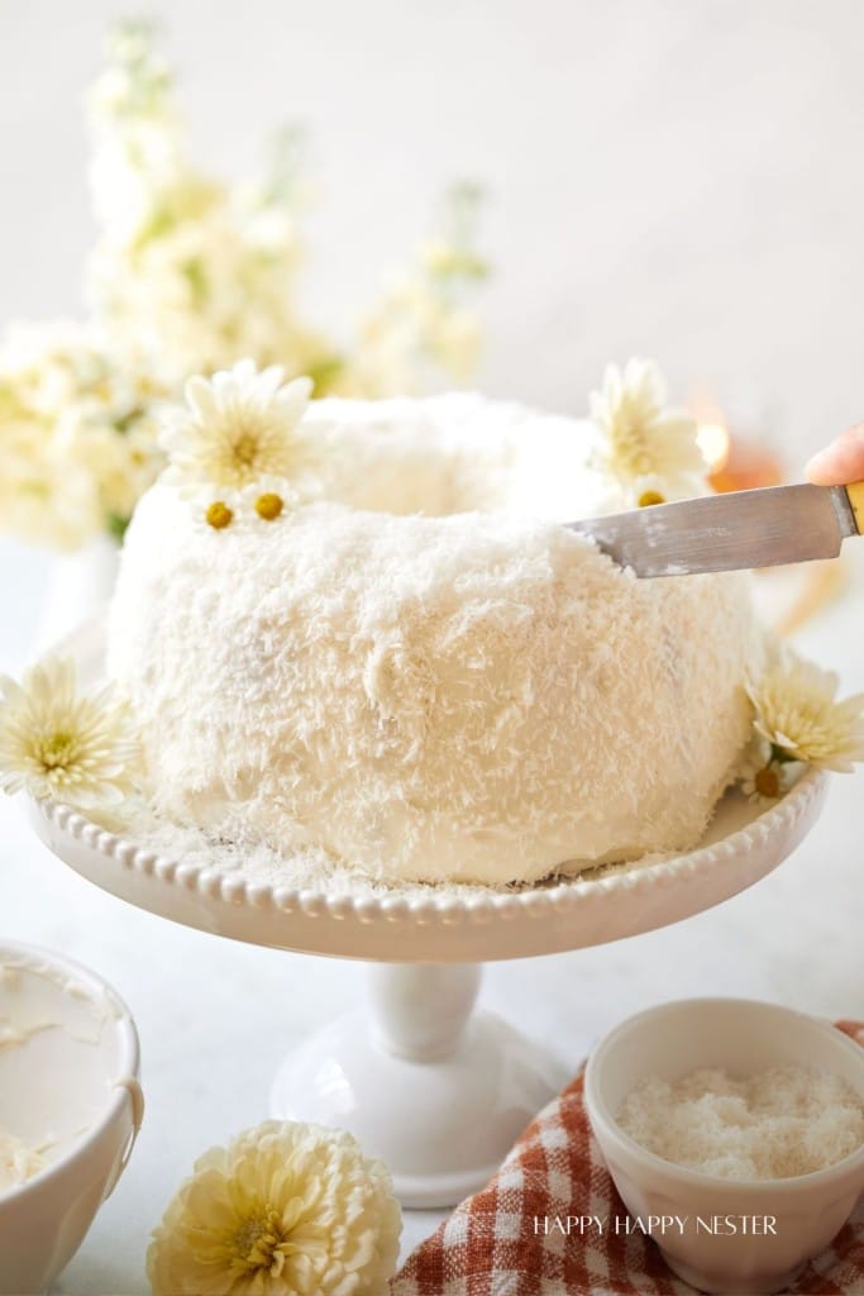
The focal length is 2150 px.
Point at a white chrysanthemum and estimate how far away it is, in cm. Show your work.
Pixel: (238, 432)
Edge pixels: (168, 471), (311, 389)
Span in pixels = √((311 − 168)² + (471 − 389)²) = 165 px
True span ≈ 6.2 cm
Distance = focal length × true span / span in pixels = 2150 × 6.2 / 165 = 80.8 cm
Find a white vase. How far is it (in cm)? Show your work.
Pixel: (76, 591)
Edge pixels: (37, 653), (110, 539)
Span in pixels = √((110 − 37)² + (653 − 539)²) = 135 px
True span ≈ 7.1 cm
Distance = focal length × true span / span in pixels = 2150 × 7.1 / 135 = 113.1 cm
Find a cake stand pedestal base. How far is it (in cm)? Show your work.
Pixel: (421, 1080)
Edge pixels: (294, 1051), (538, 1109)
Span in pixels = √((538 − 294)² + (1109 − 1051)²) = 251 px
True span ≈ 10.1 cm
Distance = focal length × true span / span in pixels = 2150 × 10.1 / 251 = 86.5 cm
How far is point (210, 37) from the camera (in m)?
1.47
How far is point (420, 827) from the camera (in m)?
0.75
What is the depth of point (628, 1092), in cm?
77.4
